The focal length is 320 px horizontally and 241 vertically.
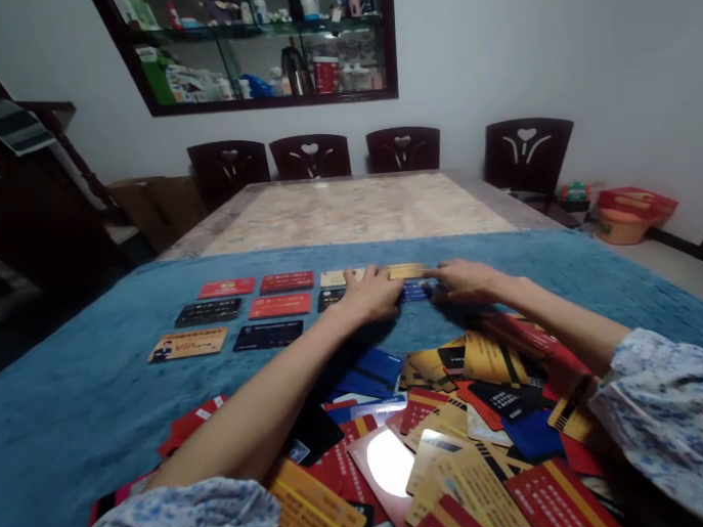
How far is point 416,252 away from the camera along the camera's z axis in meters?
0.623

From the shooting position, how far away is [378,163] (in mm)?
1730

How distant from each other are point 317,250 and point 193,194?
5.726 ft

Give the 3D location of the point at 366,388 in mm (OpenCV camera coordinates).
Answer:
(16, 172, 349)

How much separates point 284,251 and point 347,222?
0.216 metres

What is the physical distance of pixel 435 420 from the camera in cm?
29.6

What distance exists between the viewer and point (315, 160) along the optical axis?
5.660 ft

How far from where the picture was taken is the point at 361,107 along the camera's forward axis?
1.695 m

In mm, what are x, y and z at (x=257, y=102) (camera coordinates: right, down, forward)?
(-501, -1142, 1673)

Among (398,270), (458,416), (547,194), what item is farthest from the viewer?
(547,194)

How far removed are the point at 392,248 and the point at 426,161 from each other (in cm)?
132.6

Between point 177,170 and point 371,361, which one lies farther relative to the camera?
point 177,170

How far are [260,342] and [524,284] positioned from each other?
0.339 metres

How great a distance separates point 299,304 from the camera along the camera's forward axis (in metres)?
0.502

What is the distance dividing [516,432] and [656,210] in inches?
90.49

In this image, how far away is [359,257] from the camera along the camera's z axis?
0.629m

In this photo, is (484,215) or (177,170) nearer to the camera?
(484,215)

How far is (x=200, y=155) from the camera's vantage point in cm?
184.3

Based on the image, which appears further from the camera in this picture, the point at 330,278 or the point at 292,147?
the point at 292,147

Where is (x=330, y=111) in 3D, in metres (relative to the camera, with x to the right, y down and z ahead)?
(-0.118, -1.120, 1.712)

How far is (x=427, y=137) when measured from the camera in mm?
1693

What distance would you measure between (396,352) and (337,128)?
173.6 centimetres

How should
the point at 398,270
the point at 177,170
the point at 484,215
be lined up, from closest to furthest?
the point at 398,270
the point at 484,215
the point at 177,170
